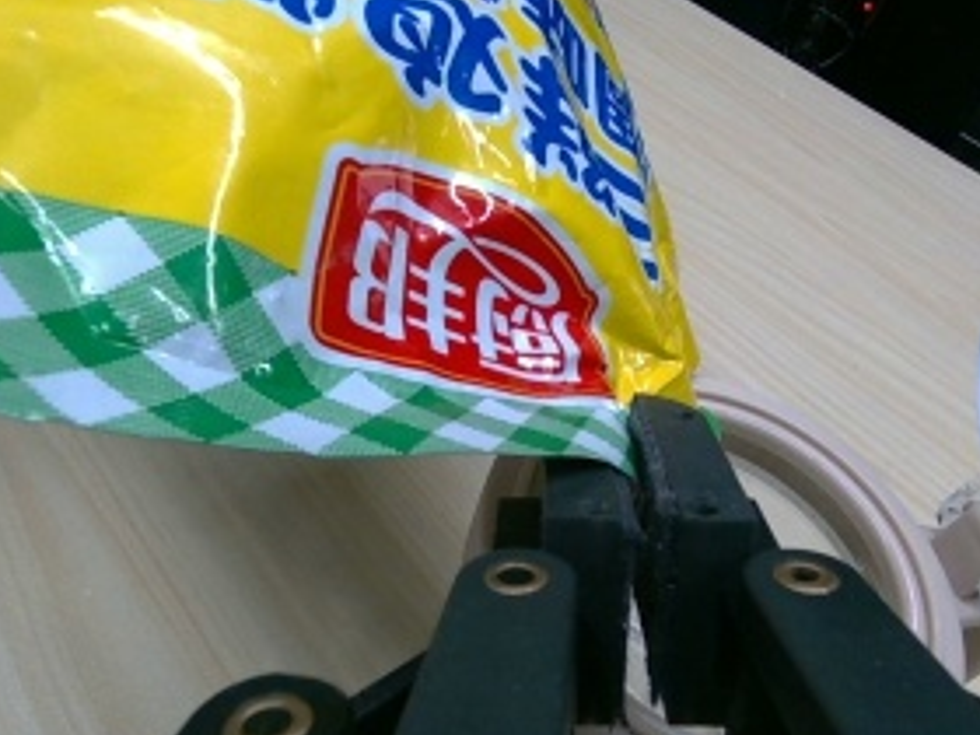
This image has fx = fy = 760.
If only the left half of the picture were blacked out, would the yellow snack bag at [271, 215] be mostly blacked out too?
Answer:
Yes.
Assuming grippers parked at each side edge of the image and the closer one picks things up, will the right gripper pick up the yellow snack bag at [271, 215]?
Answer:
No.
